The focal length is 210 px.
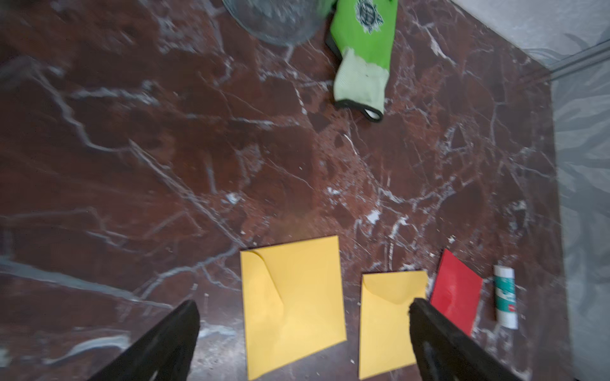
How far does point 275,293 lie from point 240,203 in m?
0.09

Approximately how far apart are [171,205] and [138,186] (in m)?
0.03

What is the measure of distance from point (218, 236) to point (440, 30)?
0.46 metres

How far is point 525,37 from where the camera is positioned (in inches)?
19.61

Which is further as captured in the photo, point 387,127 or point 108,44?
point 387,127

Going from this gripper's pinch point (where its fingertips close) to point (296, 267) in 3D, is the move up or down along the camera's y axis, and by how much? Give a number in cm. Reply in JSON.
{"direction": "down", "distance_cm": 2.6}

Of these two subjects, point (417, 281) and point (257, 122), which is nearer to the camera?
point (257, 122)

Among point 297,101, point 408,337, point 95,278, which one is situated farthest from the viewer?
point 408,337

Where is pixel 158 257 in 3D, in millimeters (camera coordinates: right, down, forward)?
(-121, 53, 178)

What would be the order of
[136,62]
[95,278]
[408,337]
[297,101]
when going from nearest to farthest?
[95,278] < [136,62] < [297,101] < [408,337]

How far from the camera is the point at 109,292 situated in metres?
0.16

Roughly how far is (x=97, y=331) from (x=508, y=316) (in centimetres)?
53.4

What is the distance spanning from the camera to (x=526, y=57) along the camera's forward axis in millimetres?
491

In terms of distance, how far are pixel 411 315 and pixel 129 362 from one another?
104mm

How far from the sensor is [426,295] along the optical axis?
0.30m

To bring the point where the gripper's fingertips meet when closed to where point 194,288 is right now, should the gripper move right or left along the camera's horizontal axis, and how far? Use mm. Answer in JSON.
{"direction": "left", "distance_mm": 95}

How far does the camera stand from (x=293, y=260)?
8.83 inches

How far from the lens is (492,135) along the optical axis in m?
0.41

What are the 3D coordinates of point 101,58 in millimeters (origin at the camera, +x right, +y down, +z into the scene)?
(-164, -100, 173)

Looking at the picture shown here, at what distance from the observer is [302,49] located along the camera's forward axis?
25.0 cm

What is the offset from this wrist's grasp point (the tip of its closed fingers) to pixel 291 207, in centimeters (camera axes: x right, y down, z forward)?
(-1.3, -3.3, 13.4)

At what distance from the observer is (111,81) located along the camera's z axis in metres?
0.17

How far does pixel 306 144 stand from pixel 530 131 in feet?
1.82

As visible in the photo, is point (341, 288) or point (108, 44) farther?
point (341, 288)

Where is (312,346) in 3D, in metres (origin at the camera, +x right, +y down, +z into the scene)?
(0.010, 0.155, 0.225)

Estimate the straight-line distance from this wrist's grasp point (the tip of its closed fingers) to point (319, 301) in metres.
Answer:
0.15

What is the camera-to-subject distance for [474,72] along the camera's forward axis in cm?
39.7
